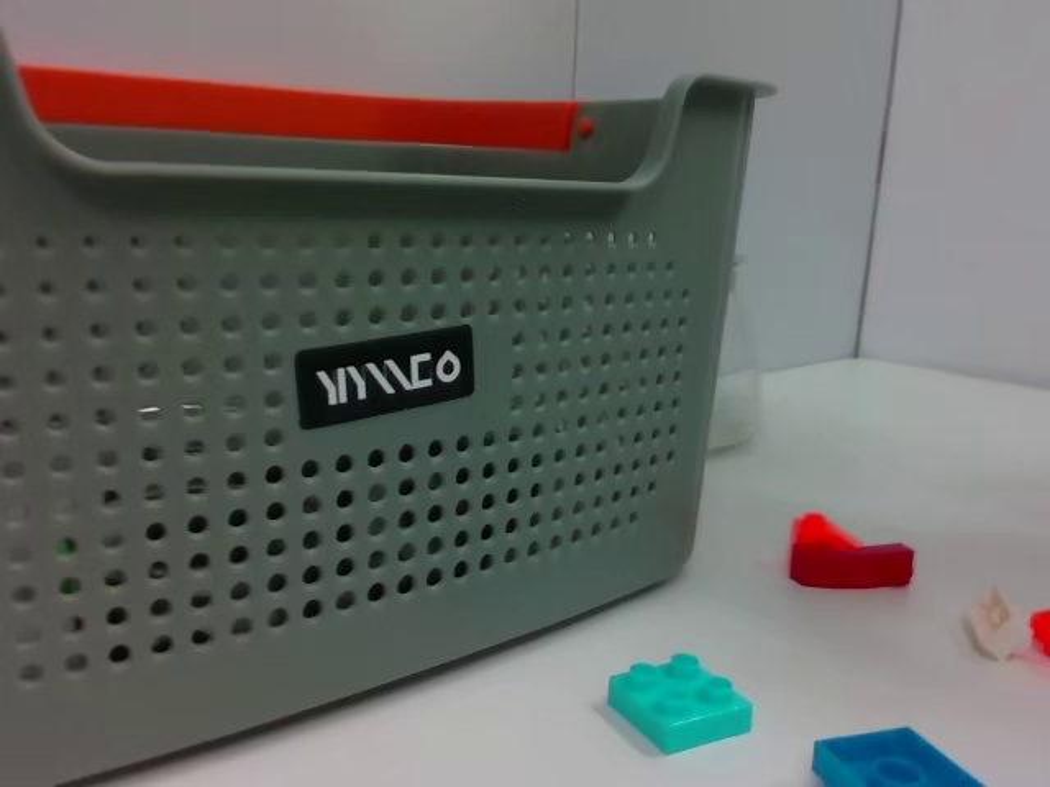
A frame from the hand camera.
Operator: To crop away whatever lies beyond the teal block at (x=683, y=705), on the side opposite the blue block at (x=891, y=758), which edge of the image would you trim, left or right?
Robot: Left.
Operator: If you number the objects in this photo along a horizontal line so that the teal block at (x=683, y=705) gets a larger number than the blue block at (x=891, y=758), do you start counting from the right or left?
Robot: Right.
